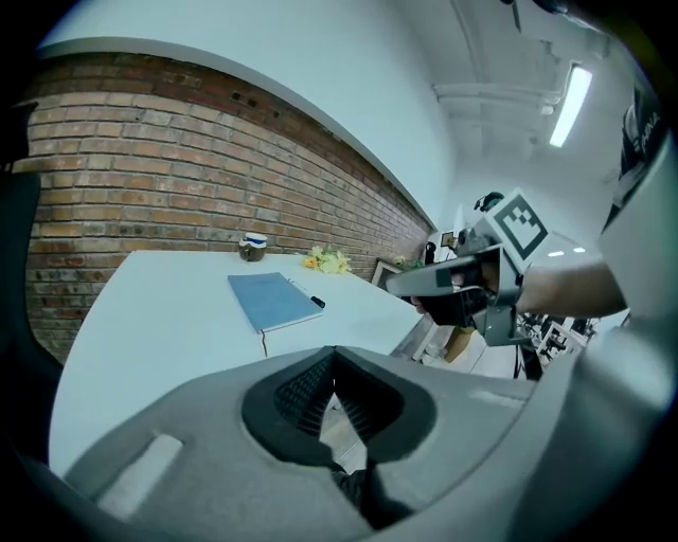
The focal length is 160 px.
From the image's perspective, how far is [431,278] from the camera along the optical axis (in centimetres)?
15.3

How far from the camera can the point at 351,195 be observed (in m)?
1.039

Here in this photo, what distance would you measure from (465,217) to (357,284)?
3.650 m

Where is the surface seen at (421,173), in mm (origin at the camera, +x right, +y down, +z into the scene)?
(869, -966, 1371)

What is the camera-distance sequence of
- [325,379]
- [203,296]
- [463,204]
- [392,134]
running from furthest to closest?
[463,204] → [392,134] → [203,296] → [325,379]

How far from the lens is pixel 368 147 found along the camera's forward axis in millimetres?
800

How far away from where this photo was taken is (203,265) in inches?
15.45

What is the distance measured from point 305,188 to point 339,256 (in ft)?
1.450

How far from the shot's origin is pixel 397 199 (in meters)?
1.488

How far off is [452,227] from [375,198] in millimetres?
2314

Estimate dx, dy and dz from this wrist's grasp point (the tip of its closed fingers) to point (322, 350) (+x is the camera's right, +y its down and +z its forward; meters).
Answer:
(-0.016, 0.001, -0.012)

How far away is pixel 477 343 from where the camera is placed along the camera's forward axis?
1846 millimetres

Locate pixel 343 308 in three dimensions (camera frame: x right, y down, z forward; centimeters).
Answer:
(2.2, 10.7, 41.2)

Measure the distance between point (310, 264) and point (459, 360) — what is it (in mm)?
2028

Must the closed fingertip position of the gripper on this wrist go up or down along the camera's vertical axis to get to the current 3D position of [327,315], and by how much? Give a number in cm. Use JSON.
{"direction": "down", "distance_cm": 5.7}

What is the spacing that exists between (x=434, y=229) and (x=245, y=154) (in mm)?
2999

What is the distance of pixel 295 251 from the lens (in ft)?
2.951

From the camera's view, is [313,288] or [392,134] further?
[392,134]

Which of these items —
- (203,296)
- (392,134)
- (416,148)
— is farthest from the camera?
(416,148)

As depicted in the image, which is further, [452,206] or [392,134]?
[452,206]

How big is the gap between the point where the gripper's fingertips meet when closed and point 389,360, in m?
0.036

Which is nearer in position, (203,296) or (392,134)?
(203,296)

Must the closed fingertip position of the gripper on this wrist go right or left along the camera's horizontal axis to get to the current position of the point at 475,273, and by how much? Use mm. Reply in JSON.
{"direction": "right", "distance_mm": 135}

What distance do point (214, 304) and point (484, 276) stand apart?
41.6cm

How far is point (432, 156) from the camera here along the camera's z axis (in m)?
1.459

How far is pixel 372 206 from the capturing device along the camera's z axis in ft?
4.100

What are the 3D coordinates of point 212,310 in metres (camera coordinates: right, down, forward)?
(-0.227, 0.079, 0.248)
